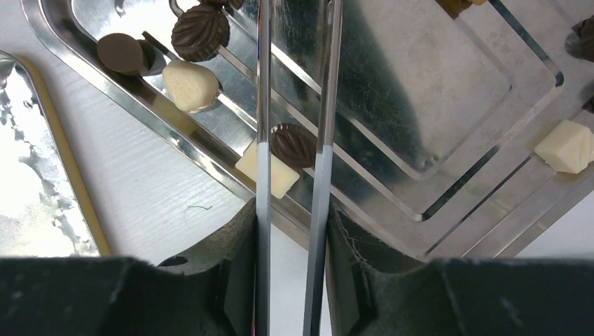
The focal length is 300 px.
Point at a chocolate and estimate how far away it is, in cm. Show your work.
Pixel: (201, 29)
Endpoints: (174, 48), (225, 18)
Span in the image = √((225 − 174)² + (48 − 18)²) = 59 px
Physical span ≈ 3.4 cm
Depth = focal length × physical span ÷ span in the image = 300 × 3.4 ÷ 59 = 17.3 cm
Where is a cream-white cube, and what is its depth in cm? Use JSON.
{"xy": [566, 148], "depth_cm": 18.9}
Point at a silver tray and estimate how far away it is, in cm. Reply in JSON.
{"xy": [459, 87], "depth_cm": 19.2}
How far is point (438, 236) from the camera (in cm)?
22.0
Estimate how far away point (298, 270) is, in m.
0.23
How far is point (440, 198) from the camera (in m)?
0.21
